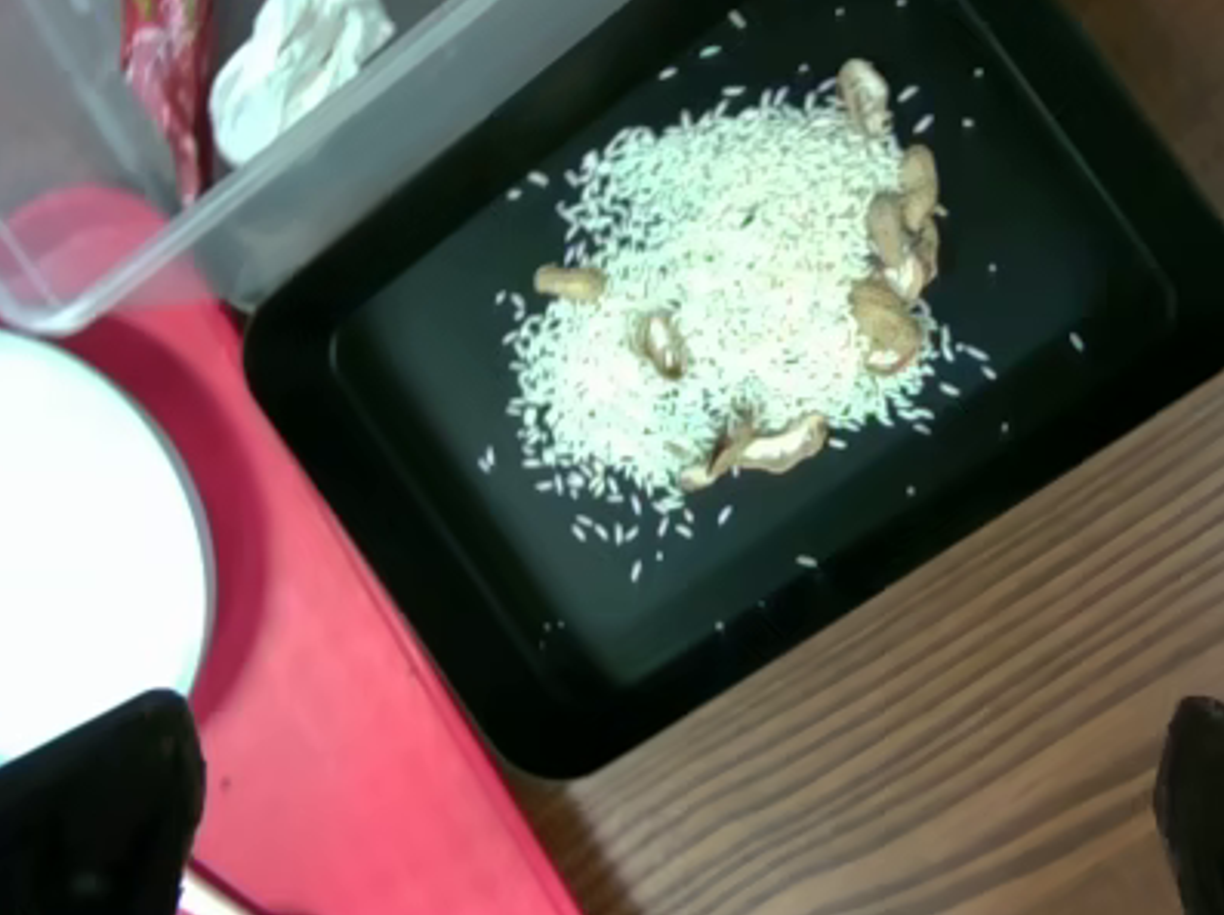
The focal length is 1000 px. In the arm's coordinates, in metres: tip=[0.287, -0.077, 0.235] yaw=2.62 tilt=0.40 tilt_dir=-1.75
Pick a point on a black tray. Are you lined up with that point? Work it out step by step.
Black tray: at (1096, 288)
Where the gripper would land: (783, 445)
Offset right in the picture ≈ 0.097 m
Offset up in the picture ≈ 0.051 m
Picture right, in the arm's axes = (cos(yaw), sin(yaw)) = (cos(2.62), sin(2.62)) = (-0.867, 0.498)
Picture up, in the arm's axes = (-sin(yaw), cos(yaw)) = (-0.498, -0.867)
Move = offset right × picture right + offset up × picture up = 0.097 × (-0.867, 0.498) + 0.051 × (-0.498, -0.867) = (-0.109, 0.004) m
Goal = tip + move = (0.287, -0.077) + (-0.109, 0.004) = (0.178, -0.073) m
Distance to move = √((-0.109)² + 0.004²) = 0.109 m
Lined up (within 0.02 m)? 0.109 ≥ 0.02, so no
